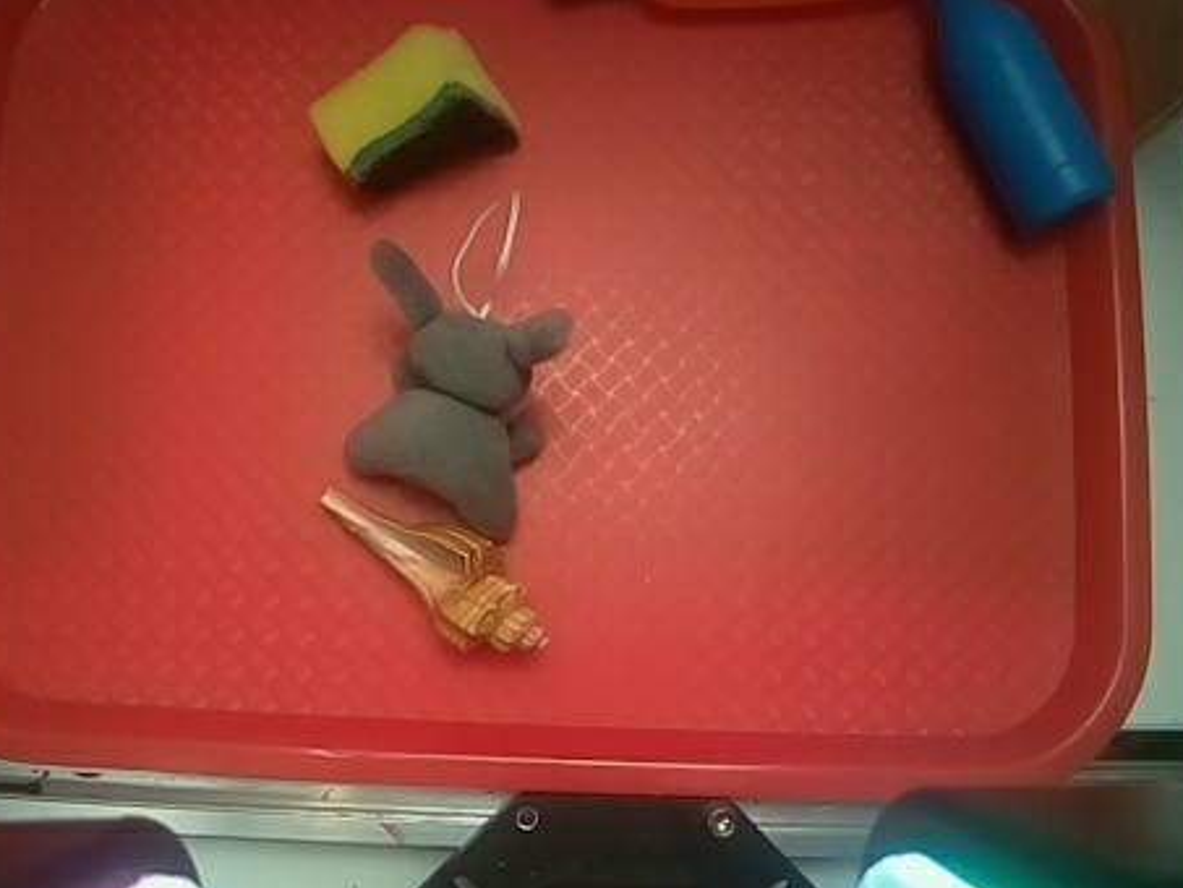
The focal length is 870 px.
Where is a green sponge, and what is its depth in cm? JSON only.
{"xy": [408, 108], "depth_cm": 25.6}
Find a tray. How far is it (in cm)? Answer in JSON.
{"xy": [865, 622], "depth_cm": 27.6}
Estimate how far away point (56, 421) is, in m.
0.282
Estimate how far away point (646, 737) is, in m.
0.271
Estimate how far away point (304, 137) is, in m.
0.288
